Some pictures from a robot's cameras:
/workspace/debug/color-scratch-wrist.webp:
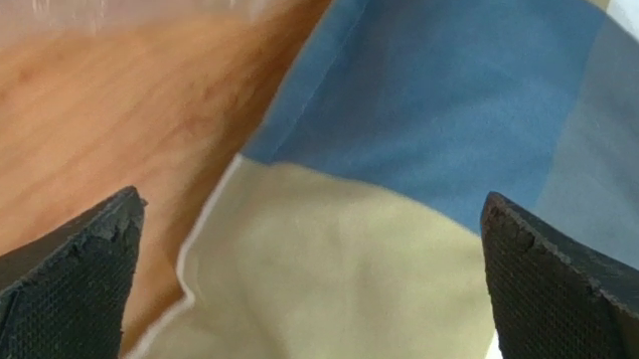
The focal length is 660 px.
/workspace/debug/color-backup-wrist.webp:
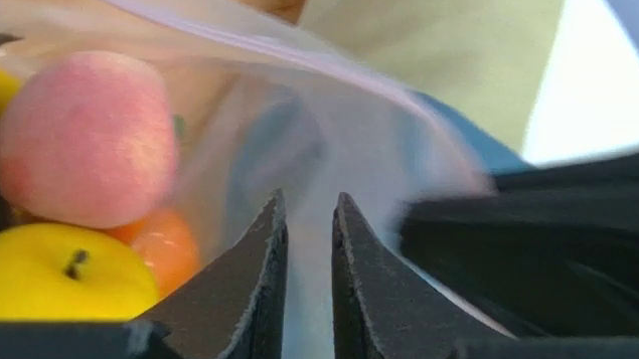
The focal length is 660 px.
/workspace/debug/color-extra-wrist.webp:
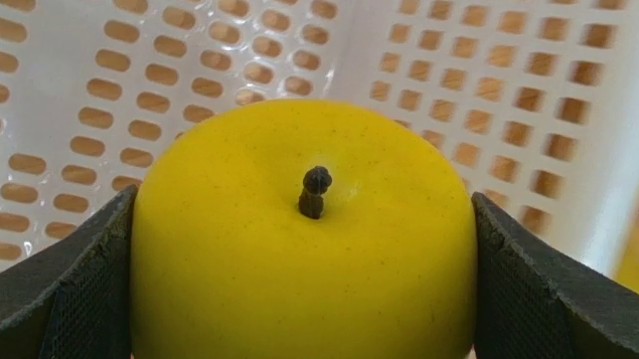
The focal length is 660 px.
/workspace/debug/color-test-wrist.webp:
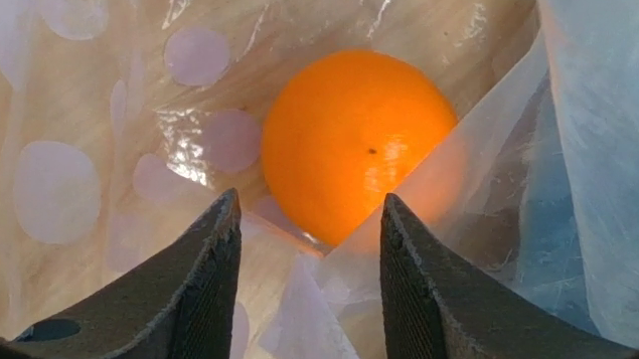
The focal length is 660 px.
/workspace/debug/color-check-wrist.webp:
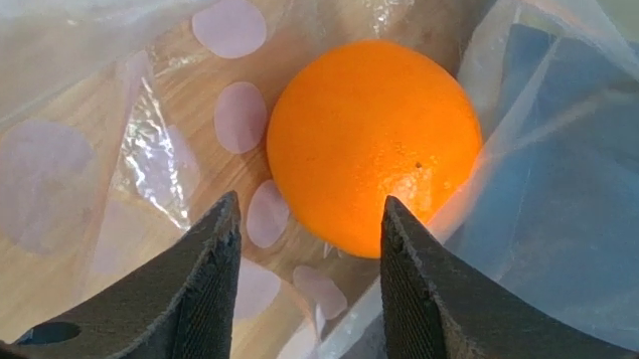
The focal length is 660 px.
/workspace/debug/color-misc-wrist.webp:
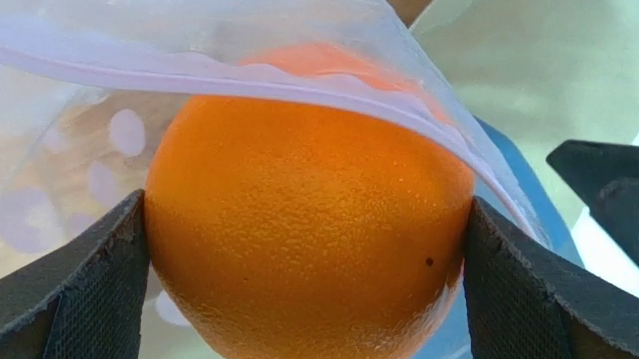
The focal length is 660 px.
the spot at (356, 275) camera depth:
121 millimetres
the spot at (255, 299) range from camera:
122 millimetres
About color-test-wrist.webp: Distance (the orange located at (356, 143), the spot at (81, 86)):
104 millimetres
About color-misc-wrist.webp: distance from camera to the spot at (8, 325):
77 millimetres
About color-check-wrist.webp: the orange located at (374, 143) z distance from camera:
214 millimetres
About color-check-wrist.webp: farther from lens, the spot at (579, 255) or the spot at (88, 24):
The spot at (579, 255)
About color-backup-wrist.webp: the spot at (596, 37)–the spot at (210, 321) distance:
443 millimetres
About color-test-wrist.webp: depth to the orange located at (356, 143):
221 millimetres
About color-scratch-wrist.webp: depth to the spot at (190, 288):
364 millimetres
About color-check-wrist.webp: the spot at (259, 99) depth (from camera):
239 millimetres
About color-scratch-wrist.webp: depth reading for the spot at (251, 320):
318 millimetres
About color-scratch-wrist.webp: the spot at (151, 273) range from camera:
390 millimetres
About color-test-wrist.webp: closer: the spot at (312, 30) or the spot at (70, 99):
The spot at (70, 99)
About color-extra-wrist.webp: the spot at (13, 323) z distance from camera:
80 millimetres
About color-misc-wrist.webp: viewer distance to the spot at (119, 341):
112 millimetres
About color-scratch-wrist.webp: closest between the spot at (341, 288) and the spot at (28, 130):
The spot at (341, 288)
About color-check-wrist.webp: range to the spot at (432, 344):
84 millimetres
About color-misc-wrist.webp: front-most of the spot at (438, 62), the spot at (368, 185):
The spot at (368, 185)
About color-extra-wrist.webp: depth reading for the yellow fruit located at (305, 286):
114 millimetres
